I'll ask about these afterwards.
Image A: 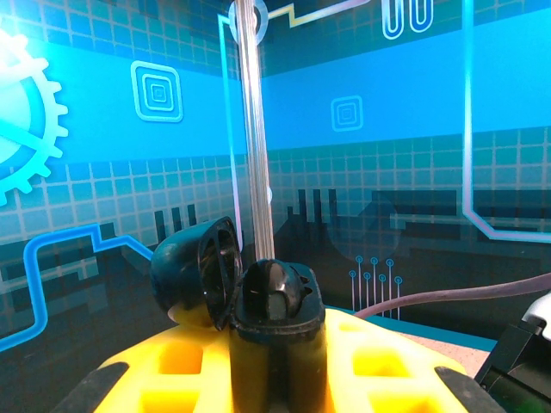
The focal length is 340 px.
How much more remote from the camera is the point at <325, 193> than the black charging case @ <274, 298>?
30.1 inches
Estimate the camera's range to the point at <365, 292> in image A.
31.9 inches
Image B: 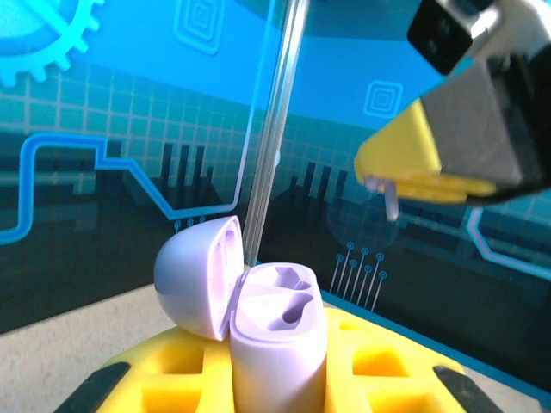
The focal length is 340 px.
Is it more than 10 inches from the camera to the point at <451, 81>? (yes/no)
no
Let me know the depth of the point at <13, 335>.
19.0 inches
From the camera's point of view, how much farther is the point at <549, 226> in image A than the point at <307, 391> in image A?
20.6 inches
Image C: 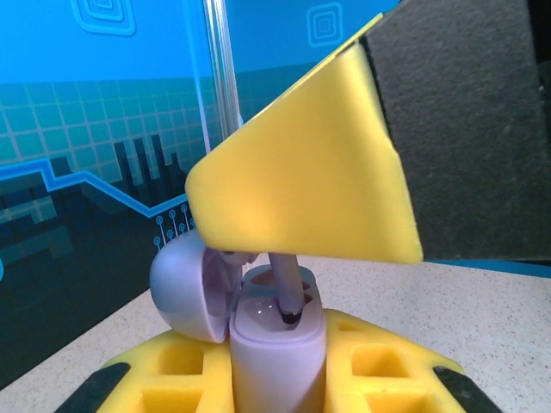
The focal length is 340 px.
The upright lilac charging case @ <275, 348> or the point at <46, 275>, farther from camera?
the point at <46, 275>
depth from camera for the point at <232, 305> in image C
2.8 inches
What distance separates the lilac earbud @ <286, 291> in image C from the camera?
2.7 inches
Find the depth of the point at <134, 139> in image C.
24.9 inches
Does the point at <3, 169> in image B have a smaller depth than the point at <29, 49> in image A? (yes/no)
yes
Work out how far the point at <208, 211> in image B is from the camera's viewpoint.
31.1 inches
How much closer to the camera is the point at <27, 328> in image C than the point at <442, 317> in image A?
8.9 inches
